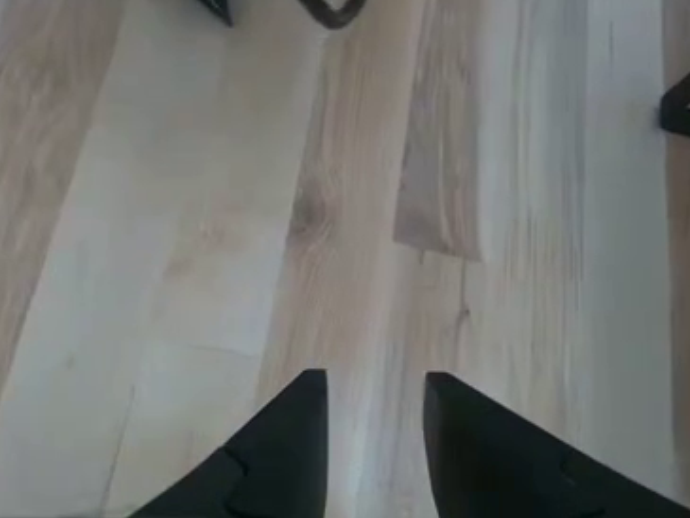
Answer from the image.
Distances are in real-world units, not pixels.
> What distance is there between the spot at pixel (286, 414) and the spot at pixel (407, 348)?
16.4 cm
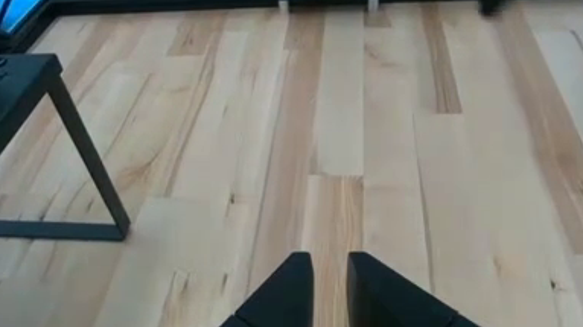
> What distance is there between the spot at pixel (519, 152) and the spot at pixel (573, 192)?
5.2 cm
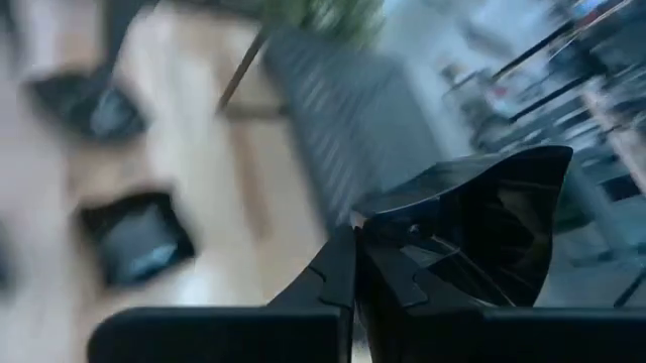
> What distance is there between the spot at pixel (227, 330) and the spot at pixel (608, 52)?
331.8 cm
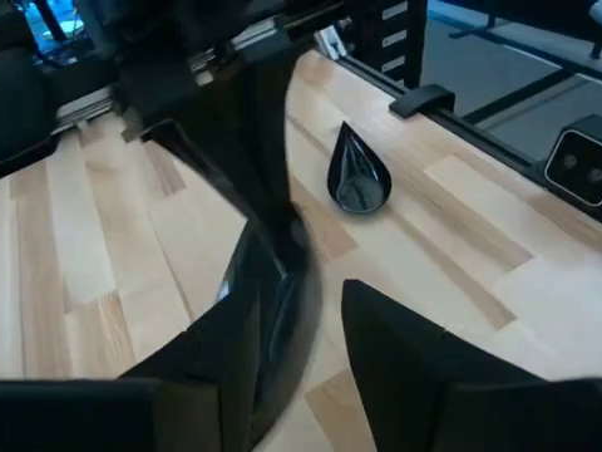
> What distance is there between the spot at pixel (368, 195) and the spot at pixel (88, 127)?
37.3 cm
